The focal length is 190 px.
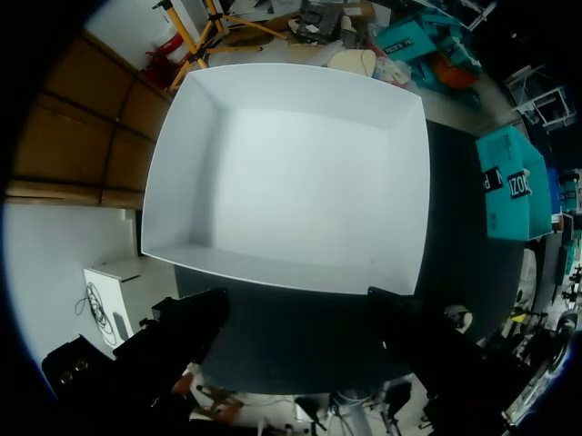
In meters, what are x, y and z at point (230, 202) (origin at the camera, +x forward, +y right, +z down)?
(0.340, -0.122, -0.040)

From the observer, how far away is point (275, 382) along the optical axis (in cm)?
34.8

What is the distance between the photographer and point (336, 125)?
13.26 inches

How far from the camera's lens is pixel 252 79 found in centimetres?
24.0

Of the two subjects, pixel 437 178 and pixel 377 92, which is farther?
pixel 437 178

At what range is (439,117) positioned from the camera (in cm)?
100.7

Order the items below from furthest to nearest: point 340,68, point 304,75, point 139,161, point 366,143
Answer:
point 340,68
point 139,161
point 366,143
point 304,75

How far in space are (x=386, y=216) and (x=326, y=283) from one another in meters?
0.173

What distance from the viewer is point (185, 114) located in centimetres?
24.1

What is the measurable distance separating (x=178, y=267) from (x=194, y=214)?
12.1 cm

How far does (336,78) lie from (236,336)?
1.663 feet

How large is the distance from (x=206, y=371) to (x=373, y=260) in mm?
496

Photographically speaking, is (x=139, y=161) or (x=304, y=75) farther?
(x=139, y=161)

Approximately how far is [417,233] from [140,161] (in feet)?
4.389

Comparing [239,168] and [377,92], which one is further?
[239,168]

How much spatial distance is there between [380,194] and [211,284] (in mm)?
375

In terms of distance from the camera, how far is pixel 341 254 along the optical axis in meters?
0.341

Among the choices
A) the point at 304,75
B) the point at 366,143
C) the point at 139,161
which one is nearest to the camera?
the point at 304,75

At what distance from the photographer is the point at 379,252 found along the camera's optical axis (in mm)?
327

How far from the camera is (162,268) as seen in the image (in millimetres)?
1092

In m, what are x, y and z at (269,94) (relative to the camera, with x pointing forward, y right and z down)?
(0.283, -0.048, -0.232)

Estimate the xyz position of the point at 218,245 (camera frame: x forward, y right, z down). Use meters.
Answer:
(0.342, -0.147, 0.041)

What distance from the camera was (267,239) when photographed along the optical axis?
34.1cm
